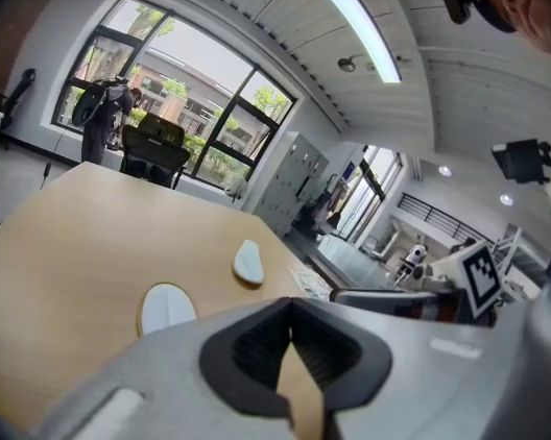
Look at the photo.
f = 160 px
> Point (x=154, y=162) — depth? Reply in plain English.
From the viewpoint of this photo, point (x=154, y=162) is 3.2 feet away.
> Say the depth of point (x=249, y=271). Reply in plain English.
The distance between the lens and point (x=249, y=271) is 1.4 feet.
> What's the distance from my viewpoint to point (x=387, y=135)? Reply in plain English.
Relative to the camera, point (x=387, y=135) sits at a depth of 7.0 feet.
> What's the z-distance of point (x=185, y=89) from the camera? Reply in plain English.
From the viewpoint of this photo, point (x=185, y=89) is 5.5 feet away.
